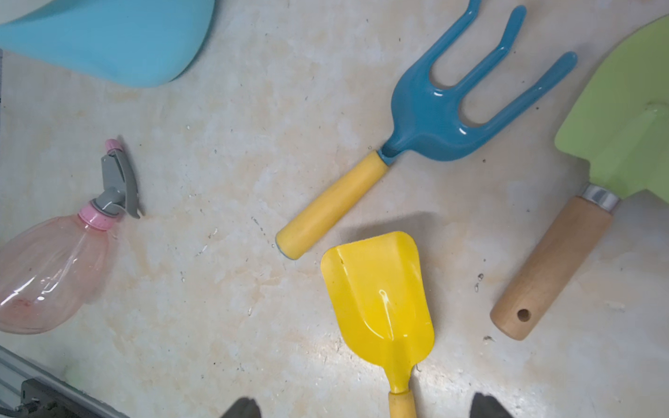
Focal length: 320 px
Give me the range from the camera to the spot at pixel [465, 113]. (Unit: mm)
198 millimetres.
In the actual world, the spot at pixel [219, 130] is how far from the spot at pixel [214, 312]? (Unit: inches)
6.3 inches.
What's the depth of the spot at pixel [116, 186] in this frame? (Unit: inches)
14.3 inches.
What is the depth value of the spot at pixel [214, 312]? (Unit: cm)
30.8 centimetres.
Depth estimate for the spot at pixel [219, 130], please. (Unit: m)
0.310 metres.
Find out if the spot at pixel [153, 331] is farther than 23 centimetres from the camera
Yep.
